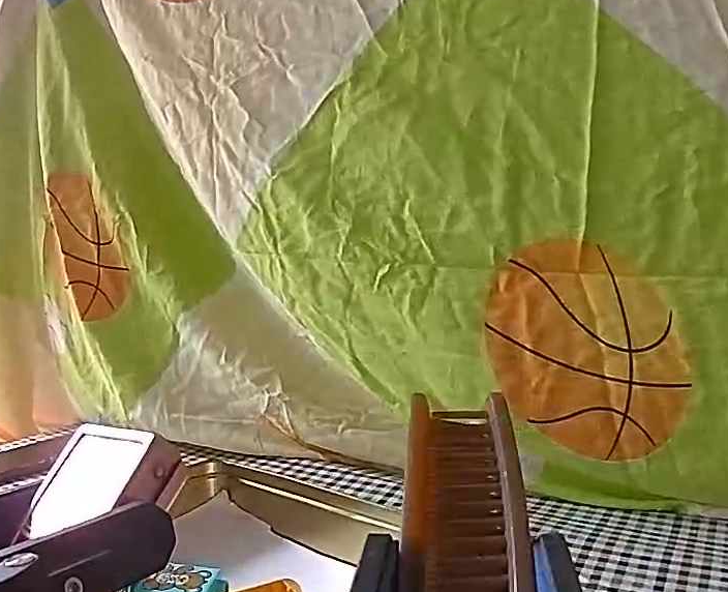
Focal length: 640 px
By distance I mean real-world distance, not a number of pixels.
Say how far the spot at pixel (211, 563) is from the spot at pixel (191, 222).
roughly 33.9 cm
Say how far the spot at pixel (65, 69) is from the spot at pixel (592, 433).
roughly 66.1 cm
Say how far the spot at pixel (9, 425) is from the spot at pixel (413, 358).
roughly 55.7 cm
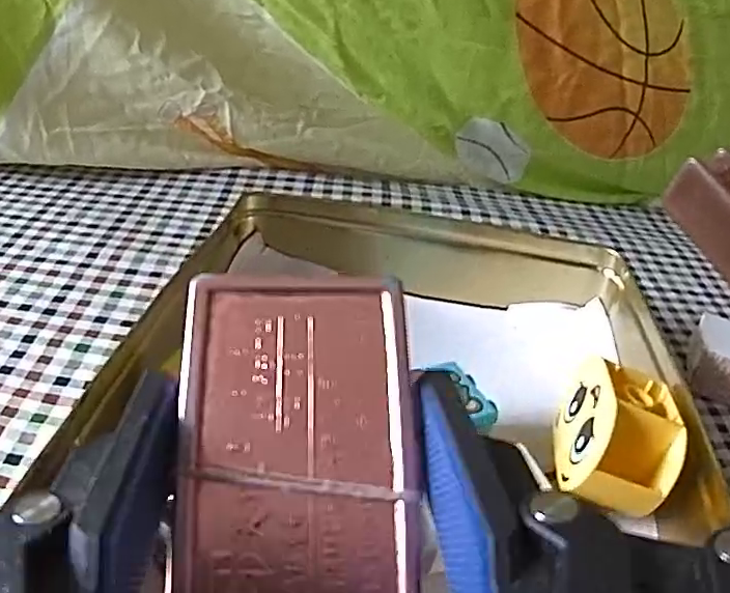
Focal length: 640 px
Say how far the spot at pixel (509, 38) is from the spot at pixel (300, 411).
roughly 35.1 cm
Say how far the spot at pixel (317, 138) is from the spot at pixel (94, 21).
roughly 17.9 cm
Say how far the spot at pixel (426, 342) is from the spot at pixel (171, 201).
roughly 20.9 cm
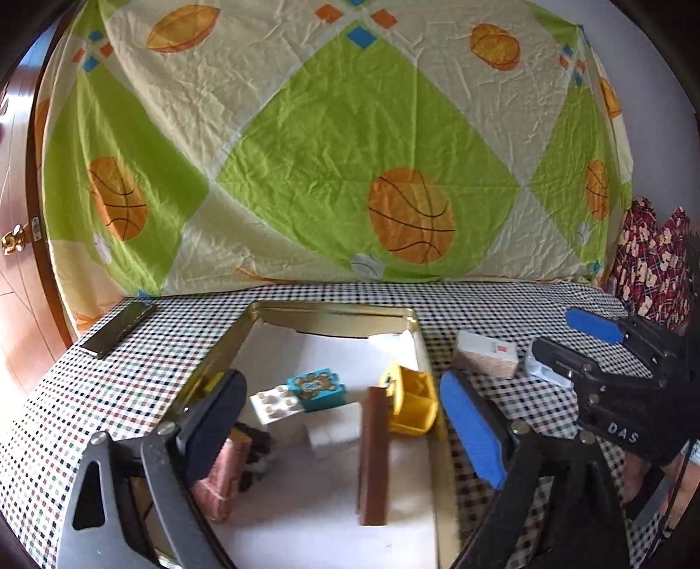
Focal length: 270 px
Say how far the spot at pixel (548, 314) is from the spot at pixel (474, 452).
roughly 44.5 cm
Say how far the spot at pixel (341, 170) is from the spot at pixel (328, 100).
roughly 11.1 cm
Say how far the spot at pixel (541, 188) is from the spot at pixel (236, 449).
roughly 61.2 cm
